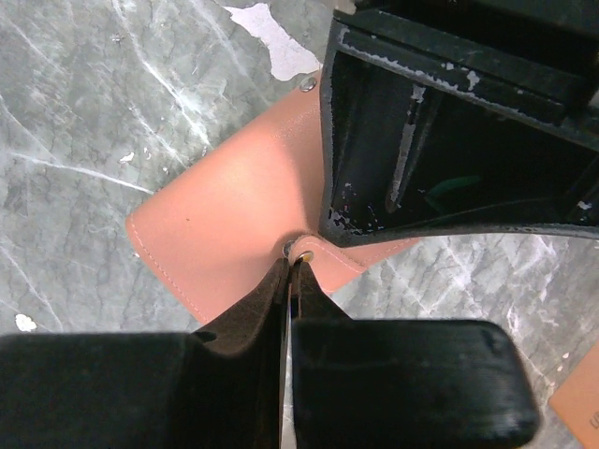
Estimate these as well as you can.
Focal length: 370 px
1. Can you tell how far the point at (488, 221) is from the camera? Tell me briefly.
About 9.1 cm.
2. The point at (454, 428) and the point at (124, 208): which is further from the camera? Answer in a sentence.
The farther one is the point at (124, 208).
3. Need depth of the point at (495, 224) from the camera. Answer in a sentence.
I'd say 8.9 cm.
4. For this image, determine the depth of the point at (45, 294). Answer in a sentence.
I'd say 17.3 cm.
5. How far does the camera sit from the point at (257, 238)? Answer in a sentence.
It's about 15.2 cm away.
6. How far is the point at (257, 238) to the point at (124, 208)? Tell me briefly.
About 6.2 cm.
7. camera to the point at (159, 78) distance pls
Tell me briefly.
Maybe 14.1 cm.
